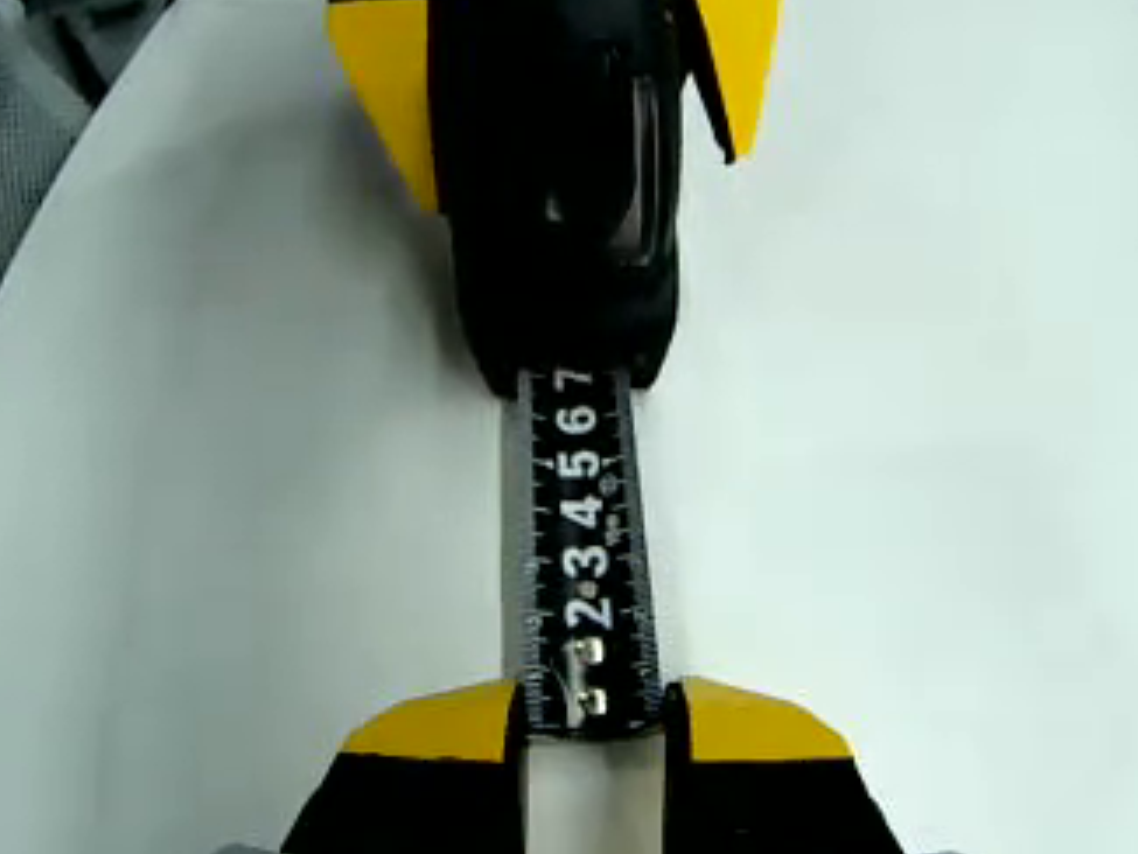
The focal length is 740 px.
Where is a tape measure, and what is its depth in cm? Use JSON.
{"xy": [583, 572], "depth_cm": 12.8}
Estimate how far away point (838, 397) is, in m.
0.159
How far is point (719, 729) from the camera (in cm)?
8.6
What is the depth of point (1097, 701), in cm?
11.4
